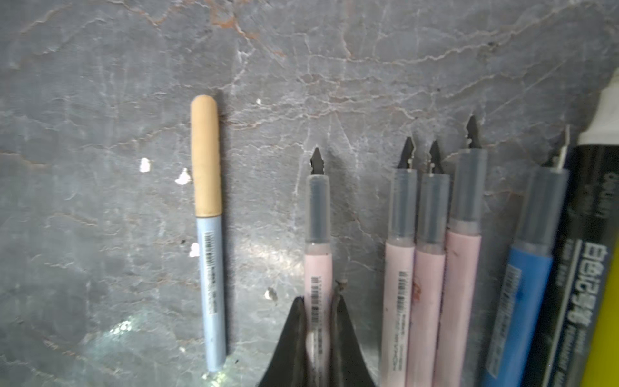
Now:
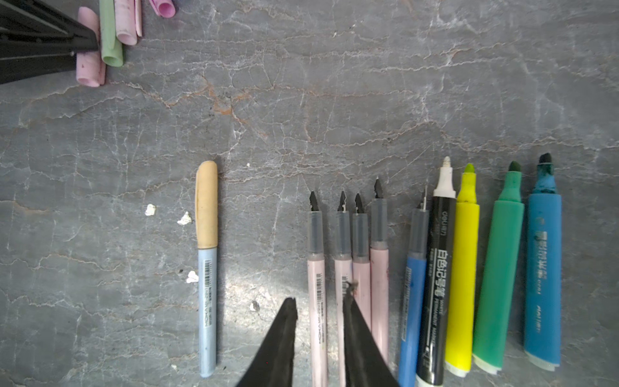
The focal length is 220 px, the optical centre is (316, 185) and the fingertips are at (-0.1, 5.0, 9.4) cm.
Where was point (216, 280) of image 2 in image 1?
[222, 257]
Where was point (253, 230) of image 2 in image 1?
[267, 195]
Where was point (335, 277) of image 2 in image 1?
[385, 268]
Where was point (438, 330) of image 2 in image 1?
[567, 378]
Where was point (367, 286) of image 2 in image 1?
[437, 289]
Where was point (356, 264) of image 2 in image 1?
[421, 255]
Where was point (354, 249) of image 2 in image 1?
[421, 230]
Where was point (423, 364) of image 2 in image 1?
out of view
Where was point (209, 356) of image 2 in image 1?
[216, 348]
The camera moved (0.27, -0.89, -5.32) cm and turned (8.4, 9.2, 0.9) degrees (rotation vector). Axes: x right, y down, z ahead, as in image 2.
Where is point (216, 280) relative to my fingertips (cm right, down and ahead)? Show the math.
In image 1: (222, 257)
Lens distortion: small
With the camera's turn undone = (222, 257) rotated by (-8.4, -9.2, -0.9) degrees = (170, 306)
Disparity in x = 170 - 216 = -46 px
Pixels from centre = 170 - 316 = -146 px
Depth = (focal length * move right - pixels from centre * move ahead) / disparity = (220 * 0.27 - (-146) * (-5.32)) / (-46) = (59.4 - 776.72) / (-46) = -717.32 / (-46) = 15.6 cm
Right of the camera ~ -7.2 cm
Down from the camera ~ 6.3 cm
Offset = (right, down, depth) - fingertips = (-7.2, 6.3, 15.6) - (-0.1, 5.0, 9.4) = (-7.1, 1.3, 6.2) cm
Between the fingers? no
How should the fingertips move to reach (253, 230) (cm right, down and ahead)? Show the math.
In image 1: (267, 195)
Lens distortion: small
With the camera's turn undone = (267, 195) rotated by (-8.4, -9.2, -0.9) degrees = (227, 230)
Disparity in x = 227 - 253 = -26 px
Pixels from centre = 227 - 316 = -89 px
Depth = (focal length * move right - pixels from centre * move ahead) / disparity = (220 * 0.27 - (-89) * (-5.32)) / (-26) = (59.4 - 473.48) / (-26) = -414.08 / (-26) = 15.9 cm
Right of the camera ~ -4.6 cm
Down from the camera ~ 3.0 cm
Offset = (right, down, depth) - fingertips = (-4.6, 3.0, 15.9) - (-0.1, 5.0, 9.4) = (-4.5, -2.0, 6.5) cm
Between the fingers? no
